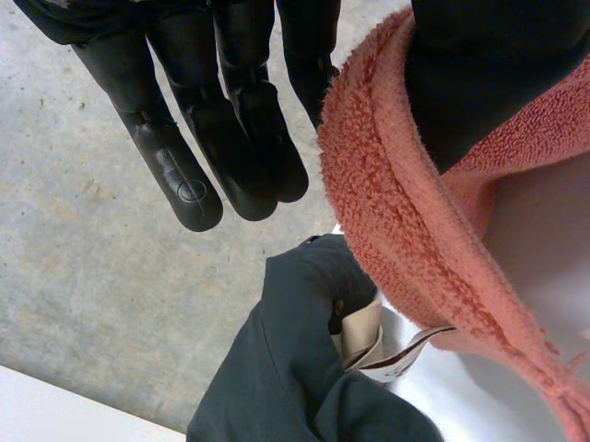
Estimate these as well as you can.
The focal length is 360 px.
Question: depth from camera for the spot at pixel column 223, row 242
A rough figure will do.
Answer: 66cm or so.

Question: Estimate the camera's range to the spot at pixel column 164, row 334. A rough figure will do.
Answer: It's about 64cm away.

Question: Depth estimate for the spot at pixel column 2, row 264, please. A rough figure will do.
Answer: That's 58cm.

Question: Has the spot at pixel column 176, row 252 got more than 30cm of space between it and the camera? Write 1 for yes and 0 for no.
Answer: 1

